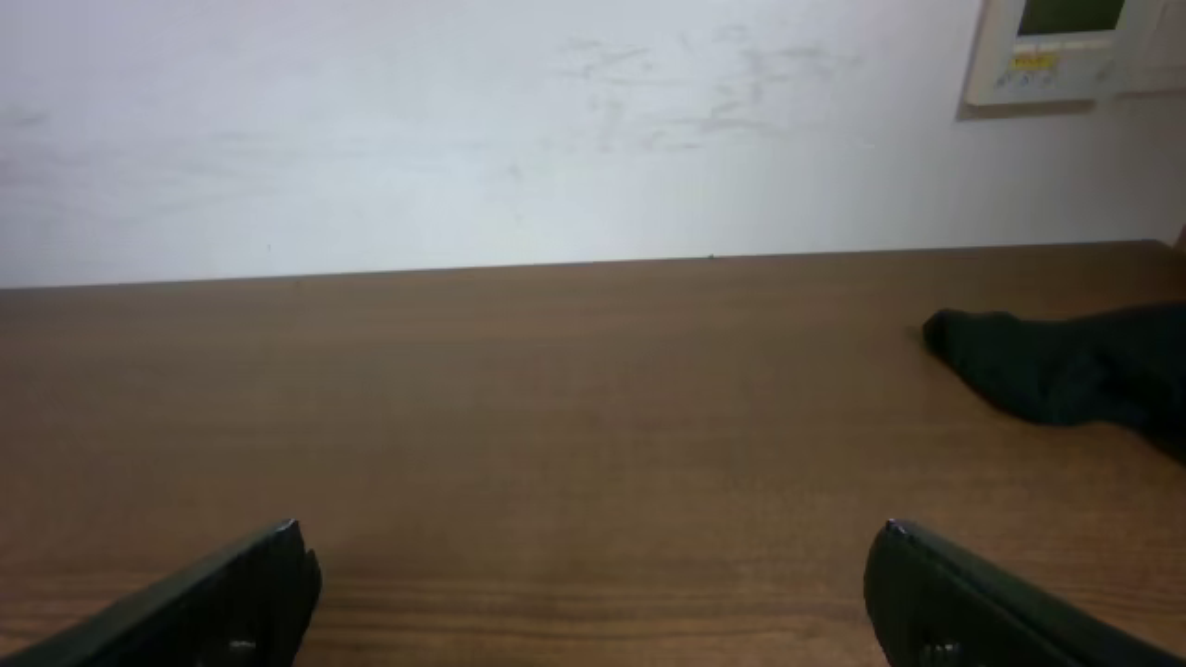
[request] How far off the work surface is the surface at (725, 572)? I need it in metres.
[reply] 0.00
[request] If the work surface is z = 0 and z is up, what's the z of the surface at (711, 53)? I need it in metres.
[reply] 0.19
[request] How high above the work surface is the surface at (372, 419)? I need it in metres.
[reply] 0.00
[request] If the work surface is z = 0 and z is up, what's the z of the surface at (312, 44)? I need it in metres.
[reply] 0.22
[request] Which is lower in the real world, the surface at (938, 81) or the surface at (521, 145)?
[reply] surface at (521, 145)
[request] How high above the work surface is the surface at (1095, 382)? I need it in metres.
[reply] 0.02
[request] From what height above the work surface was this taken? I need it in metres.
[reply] 0.25
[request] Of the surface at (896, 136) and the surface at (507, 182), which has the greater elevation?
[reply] surface at (896, 136)
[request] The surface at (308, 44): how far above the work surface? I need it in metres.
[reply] 0.22
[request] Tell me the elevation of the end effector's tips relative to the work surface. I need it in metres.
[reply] 0.17
